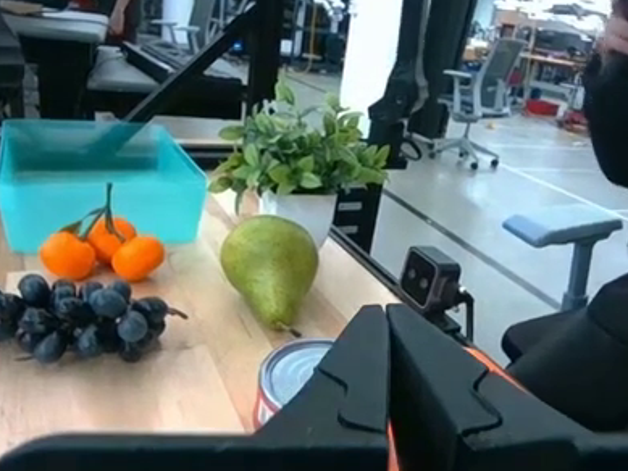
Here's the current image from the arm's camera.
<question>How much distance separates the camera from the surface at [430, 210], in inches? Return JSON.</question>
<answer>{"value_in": 108.0}</answer>
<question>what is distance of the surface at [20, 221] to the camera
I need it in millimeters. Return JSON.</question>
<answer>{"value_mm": 469}</answer>
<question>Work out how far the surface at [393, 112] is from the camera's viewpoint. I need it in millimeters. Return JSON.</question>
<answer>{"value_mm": 889}</answer>
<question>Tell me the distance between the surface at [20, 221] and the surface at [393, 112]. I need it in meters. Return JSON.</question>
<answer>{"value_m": 0.610}</answer>
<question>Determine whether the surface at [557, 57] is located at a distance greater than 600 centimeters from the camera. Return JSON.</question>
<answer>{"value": false}</answer>
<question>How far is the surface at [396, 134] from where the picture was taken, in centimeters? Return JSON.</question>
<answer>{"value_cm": 91.7}</answer>
